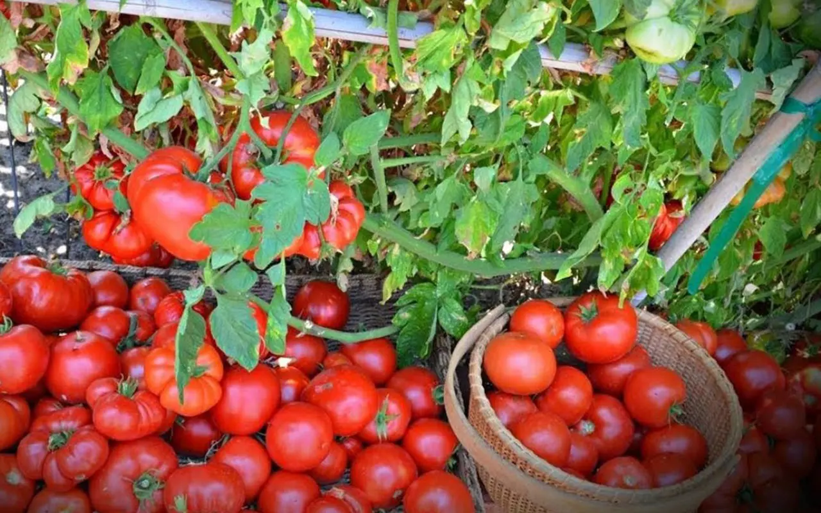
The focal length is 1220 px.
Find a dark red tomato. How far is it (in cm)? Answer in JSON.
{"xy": [204, 489], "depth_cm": 118.9}
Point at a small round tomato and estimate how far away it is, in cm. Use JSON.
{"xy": [344, 398], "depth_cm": 130.0}
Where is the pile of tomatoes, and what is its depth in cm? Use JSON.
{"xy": [594, 399], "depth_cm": 138.5}
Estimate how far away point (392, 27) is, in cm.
108.5
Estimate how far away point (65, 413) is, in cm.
123.6
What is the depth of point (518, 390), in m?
1.335
